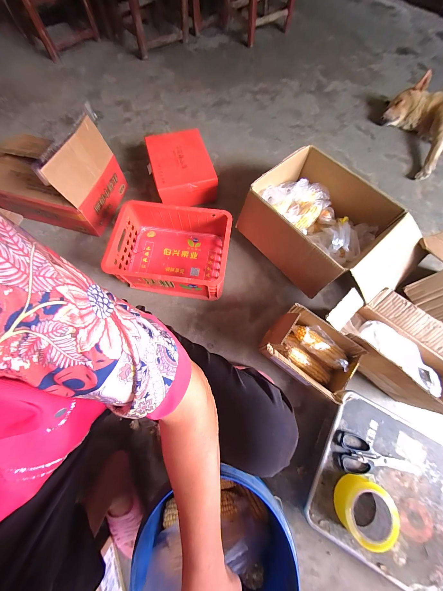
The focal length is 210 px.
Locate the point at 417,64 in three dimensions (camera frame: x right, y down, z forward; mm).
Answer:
(1160, -1368, 1259)

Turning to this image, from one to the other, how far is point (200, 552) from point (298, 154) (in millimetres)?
950

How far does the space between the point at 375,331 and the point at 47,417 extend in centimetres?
69.7

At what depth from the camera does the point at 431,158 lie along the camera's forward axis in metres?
0.935

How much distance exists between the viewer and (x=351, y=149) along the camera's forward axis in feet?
3.323

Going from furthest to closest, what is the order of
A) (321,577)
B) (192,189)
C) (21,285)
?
(192,189) > (321,577) > (21,285)

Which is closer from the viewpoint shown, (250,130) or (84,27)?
(250,130)

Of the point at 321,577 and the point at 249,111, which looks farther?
the point at 249,111

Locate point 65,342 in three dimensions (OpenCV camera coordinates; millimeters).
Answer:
(-98, 29, 133)

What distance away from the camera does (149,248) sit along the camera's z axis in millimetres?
781

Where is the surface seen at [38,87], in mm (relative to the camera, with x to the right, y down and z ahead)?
(-978, -1114, 1139)

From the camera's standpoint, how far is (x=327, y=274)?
60.9 cm

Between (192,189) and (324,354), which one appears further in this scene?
(192,189)

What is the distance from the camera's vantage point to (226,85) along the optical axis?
44.25 inches

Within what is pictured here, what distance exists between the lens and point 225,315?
28.70 inches

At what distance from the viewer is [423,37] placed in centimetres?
129.6

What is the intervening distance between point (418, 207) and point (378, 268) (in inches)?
23.18

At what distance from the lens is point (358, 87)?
1.184 meters

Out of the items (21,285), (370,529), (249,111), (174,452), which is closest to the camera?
(21,285)

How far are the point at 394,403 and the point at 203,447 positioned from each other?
721mm

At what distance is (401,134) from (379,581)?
165.6 cm

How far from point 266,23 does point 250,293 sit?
1.724 m

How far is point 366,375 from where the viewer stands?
0.640 m
